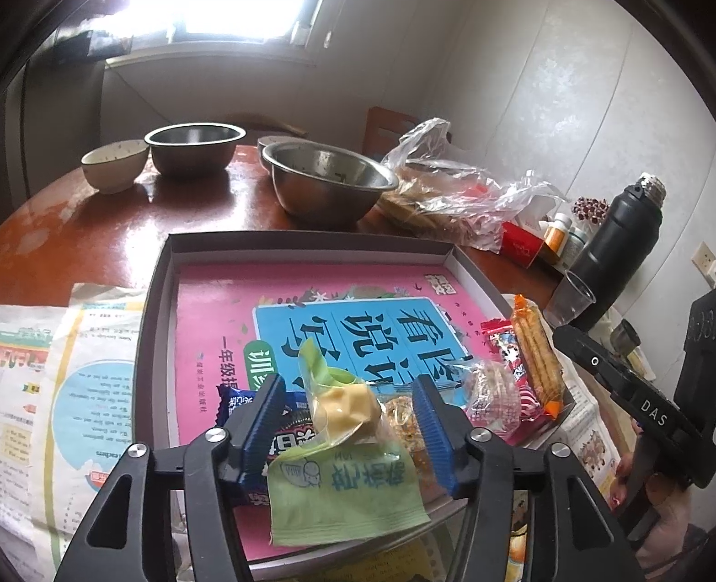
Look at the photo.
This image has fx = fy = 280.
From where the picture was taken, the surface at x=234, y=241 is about 211 mm away.
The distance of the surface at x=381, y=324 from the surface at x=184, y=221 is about 240 mm.
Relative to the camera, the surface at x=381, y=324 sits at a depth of 224 mm.
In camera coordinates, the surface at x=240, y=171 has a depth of 406 mm.
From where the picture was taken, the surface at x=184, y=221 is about 266 mm away.
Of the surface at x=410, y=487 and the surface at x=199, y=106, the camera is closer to the surface at x=410, y=487.
